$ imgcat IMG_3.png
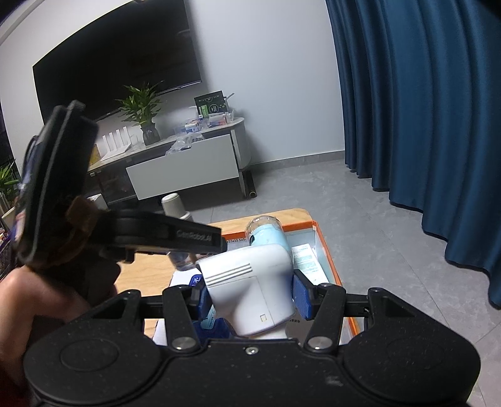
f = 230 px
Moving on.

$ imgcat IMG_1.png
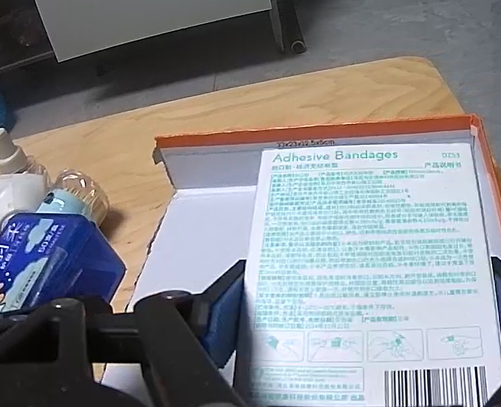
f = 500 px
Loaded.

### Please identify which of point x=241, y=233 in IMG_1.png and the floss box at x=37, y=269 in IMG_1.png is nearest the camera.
The floss box at x=37, y=269 in IMG_1.png.

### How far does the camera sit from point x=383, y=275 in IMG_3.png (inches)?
About 28.0 inches.

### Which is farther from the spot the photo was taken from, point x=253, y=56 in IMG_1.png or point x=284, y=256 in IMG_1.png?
Point x=253, y=56 in IMG_1.png.

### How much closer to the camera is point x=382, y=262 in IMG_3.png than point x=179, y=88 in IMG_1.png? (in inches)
24.1 inches.

